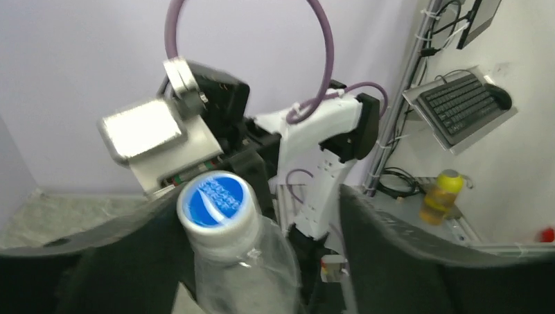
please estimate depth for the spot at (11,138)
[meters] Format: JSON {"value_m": 0.776}
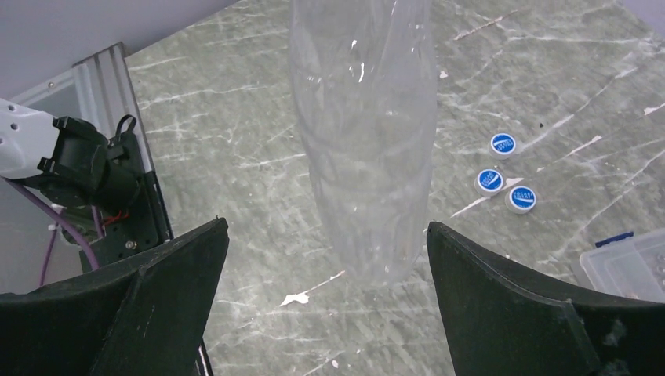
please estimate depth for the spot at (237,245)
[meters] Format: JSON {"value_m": 0.440}
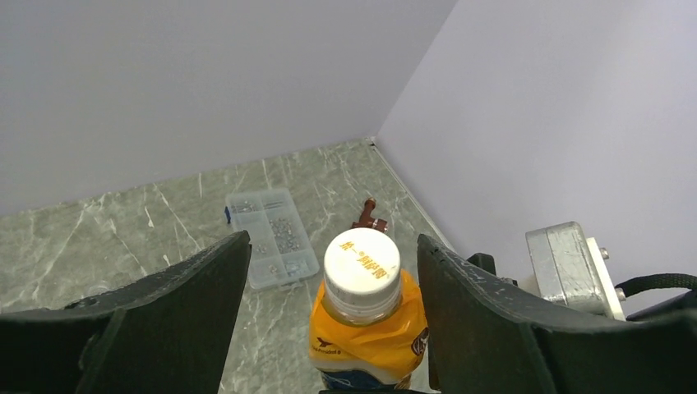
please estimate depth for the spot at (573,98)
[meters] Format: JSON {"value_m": 0.656}
